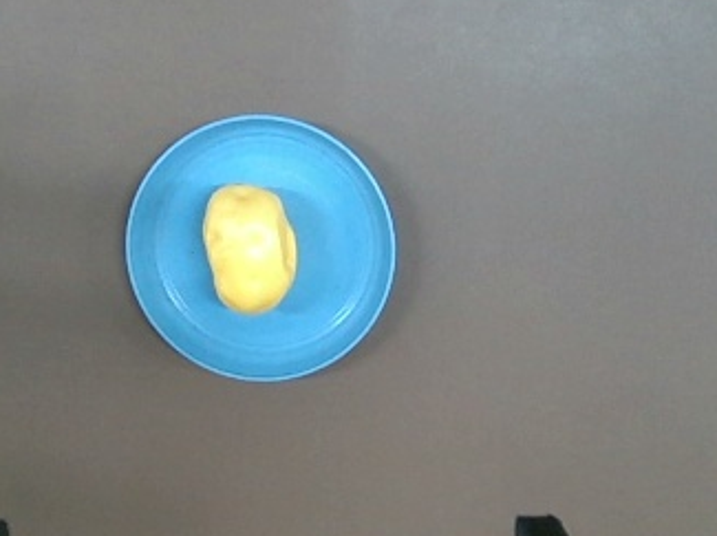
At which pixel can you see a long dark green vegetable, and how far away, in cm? The camera can't see the long dark green vegetable from here.
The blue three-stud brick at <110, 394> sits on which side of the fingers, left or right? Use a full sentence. I'd need a view that shows the blue three-stud brick, and this one doesn't.
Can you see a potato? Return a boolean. True
